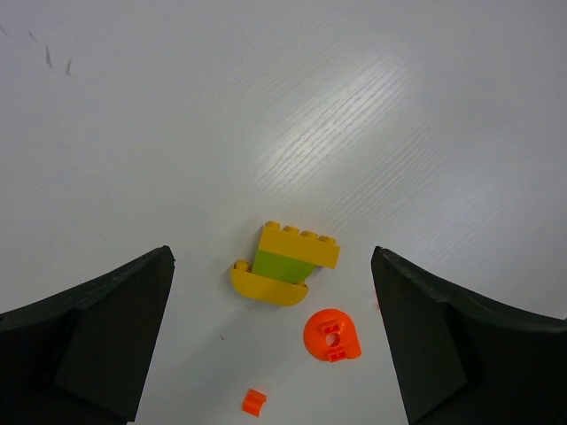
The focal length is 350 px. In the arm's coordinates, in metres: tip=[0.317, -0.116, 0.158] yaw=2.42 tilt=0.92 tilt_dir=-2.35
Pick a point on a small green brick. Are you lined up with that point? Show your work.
Small green brick: at (275, 266)
Where the gripper would land if lowered straight down: (267, 243)
Gap right in the picture: about 0.006 m
Gap up in the picture: about -0.017 m
Picture right, in the arm's axes = (cos(yaw), sin(yaw)) = (cos(2.42), sin(2.42)) = (-0.751, 0.661)
Picture up, in the arm's axes = (-sin(yaw), cos(yaw)) = (-0.661, -0.751)
Move = gap right * picture right + gap up * picture up = 0.006 * (-0.751, 0.661) + (-0.017) * (-0.661, -0.751) = (0.007, 0.017) m
Goal = tip + move = (0.317, -0.116) + (0.007, 0.017) = (0.324, -0.099) m
Distance to move = sqrt(0.007^2 + 0.017^2) = 0.018 m
Lined up (within 0.02 m)? 0.018 < 0.02, so yes
